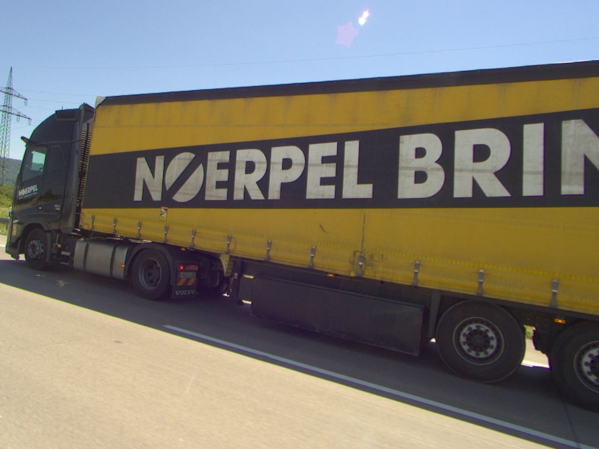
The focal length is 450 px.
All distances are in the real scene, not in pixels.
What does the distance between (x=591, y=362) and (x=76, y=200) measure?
31.3 feet

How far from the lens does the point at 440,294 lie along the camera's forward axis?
21.9ft

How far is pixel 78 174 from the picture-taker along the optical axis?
9.61 m

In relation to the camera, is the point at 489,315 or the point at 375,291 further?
the point at 375,291

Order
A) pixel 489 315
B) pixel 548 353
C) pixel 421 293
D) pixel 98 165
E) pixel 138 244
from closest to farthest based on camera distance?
1. pixel 548 353
2. pixel 489 315
3. pixel 421 293
4. pixel 98 165
5. pixel 138 244

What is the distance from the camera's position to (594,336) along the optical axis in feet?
19.3

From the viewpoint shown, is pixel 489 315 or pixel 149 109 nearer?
pixel 489 315

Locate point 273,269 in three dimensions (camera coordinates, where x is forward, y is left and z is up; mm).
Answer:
(7653, 464, -742)

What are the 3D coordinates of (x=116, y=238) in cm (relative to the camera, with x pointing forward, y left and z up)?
(1003, 428, -32)

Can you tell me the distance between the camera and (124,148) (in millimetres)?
8931

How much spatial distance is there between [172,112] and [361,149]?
3.90 metres

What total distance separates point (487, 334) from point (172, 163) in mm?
5925

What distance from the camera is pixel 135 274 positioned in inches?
338

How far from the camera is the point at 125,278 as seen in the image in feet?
28.6

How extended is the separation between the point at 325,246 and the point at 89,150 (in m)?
6.01

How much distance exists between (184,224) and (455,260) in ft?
15.2

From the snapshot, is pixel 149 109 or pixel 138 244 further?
pixel 138 244

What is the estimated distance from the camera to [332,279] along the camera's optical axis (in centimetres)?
740

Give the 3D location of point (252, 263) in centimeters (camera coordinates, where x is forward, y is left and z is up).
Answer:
(795, 86, -69)

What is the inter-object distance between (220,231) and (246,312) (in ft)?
6.05

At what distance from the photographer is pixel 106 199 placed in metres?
9.65

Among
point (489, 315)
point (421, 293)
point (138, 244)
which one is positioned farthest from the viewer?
point (138, 244)

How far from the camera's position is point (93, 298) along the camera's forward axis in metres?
7.82
